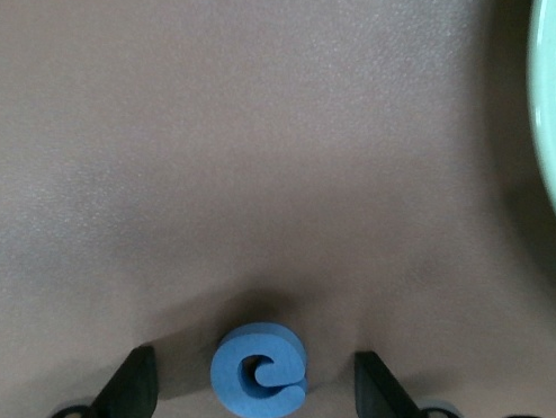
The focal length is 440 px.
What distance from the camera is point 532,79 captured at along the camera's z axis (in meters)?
0.099

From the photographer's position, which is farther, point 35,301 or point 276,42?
point 35,301

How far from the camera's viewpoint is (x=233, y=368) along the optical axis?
14.1 centimetres

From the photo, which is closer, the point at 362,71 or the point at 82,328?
the point at 362,71

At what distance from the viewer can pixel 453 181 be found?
5.15 inches

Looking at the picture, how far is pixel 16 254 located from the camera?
0.147m

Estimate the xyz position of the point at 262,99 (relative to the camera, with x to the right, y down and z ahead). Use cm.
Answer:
(-0.5, -3.3, 13.2)

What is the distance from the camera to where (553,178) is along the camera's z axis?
0.335 feet

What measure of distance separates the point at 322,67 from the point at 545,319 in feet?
0.346

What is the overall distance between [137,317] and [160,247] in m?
0.026

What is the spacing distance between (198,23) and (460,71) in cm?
7.9

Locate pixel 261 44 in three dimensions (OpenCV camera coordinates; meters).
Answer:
(-0.005, -0.049, 0.129)

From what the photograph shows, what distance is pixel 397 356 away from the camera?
0.143 metres

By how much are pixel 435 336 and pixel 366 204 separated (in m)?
0.049

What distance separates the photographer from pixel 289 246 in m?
0.139

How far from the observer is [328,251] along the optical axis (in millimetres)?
139

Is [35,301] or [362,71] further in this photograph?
[35,301]

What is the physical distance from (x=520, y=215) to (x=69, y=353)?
156 mm

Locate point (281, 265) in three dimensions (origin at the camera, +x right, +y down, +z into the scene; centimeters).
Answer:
(0.1, 1.8, 14.1)

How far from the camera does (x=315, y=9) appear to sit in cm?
12.6

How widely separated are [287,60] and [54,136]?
0.255 ft
